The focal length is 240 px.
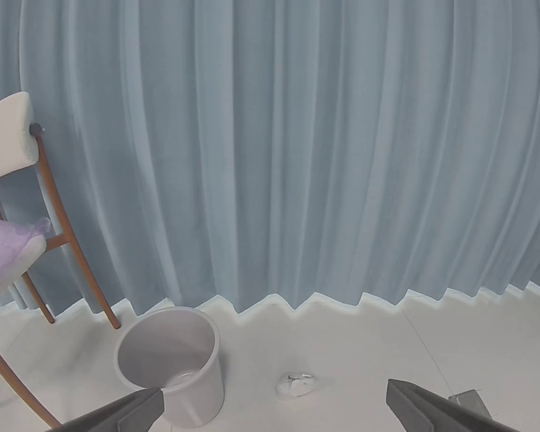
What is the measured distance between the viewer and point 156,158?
0.620 metres

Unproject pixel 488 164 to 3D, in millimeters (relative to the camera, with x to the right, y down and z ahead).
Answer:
(669, -198, 606)

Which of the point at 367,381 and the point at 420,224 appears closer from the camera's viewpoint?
the point at 367,381

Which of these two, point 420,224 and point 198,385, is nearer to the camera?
point 198,385

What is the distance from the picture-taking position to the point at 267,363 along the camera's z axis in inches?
23.06

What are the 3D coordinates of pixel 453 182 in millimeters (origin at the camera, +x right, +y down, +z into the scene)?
(552, -126, 640)

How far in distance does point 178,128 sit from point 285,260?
1.664ft

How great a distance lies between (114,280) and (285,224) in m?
0.639

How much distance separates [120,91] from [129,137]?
0.420ft

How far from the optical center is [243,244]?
74.7cm

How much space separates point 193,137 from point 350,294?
2.287 feet

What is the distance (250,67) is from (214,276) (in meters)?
0.652

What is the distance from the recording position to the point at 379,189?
0.639 metres

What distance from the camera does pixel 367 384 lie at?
498mm

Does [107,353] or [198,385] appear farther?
[107,353]

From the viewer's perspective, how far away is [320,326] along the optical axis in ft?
2.311

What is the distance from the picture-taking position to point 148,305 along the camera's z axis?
80.2 centimetres

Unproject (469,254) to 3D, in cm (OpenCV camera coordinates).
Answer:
(73.0, 10.6, 72.8)

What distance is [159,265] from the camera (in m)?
0.775

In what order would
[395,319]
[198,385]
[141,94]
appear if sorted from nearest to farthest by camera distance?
[198,385]
[141,94]
[395,319]

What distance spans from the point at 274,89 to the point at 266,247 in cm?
46.5

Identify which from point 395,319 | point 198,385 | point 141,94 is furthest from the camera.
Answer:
point 395,319

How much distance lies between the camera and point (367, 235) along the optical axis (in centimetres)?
69.7
